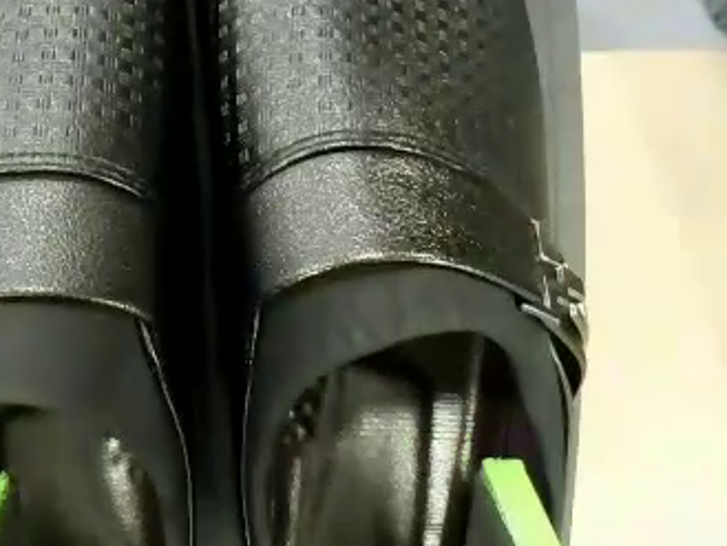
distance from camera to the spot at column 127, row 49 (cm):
14.1
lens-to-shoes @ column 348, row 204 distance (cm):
13.1
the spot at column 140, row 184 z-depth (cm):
13.4
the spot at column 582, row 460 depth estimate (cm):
32.9
